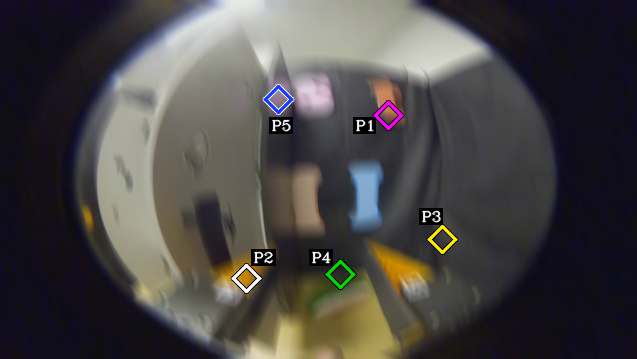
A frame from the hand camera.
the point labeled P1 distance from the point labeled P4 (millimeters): 1006
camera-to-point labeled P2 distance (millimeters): 83
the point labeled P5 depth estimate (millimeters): 394
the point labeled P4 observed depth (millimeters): 770
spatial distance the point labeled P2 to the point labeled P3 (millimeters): 944
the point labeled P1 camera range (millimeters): 682
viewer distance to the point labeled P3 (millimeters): 630
